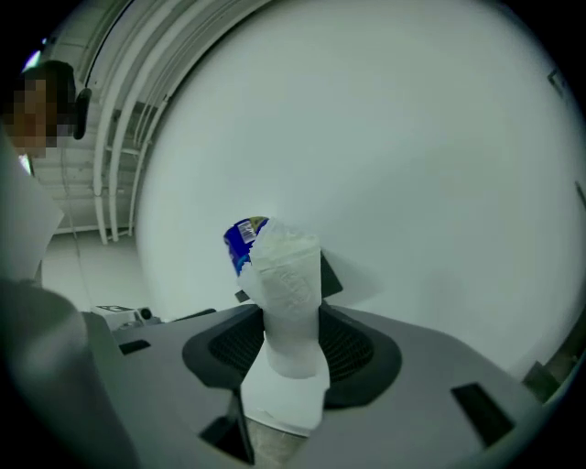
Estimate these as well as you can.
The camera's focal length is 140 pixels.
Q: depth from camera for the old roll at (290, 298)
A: 9.0 cm
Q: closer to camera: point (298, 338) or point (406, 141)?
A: point (298, 338)
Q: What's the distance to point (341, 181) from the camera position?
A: 22.7 cm
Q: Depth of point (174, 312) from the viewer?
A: 74.3 cm
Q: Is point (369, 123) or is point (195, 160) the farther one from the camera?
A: point (195, 160)
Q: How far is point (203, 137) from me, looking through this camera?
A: 39.7 cm
